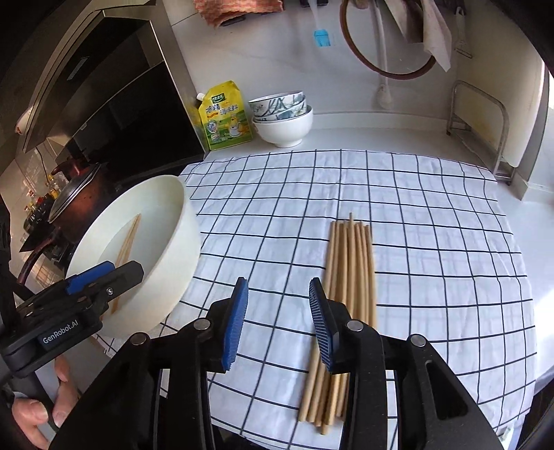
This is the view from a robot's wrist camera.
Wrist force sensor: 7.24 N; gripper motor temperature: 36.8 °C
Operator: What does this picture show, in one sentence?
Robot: It shows black gripper fingers over a grid-patterned cloth with a row of wooden sticks on it, in what looks like a kitchen.
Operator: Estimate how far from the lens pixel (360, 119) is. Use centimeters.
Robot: 44.4 centimetres
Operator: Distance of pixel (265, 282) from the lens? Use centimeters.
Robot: 24.5 centimetres
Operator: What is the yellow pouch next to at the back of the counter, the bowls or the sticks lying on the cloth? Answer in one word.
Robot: Bowls
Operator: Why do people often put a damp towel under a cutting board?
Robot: It keeps the board from sliding around while they chop.
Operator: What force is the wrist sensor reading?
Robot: The wrist force sensor reads 7.24 N.
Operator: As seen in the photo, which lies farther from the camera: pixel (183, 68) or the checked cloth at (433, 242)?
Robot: pixel (183, 68)
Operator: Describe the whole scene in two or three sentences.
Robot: A kitchen-like counter is covered by a white cloth with a dark grid pattern, and several thin wooden sticks lie side by side on it. A large white basin holding more sticks is on the left, with a yellow pouch and stacked bowls toward the back. Black gripper fingers reach in from the bottom, and a hand is visible at the lower left.
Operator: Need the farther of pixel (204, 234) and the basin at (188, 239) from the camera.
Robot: pixel (204, 234)
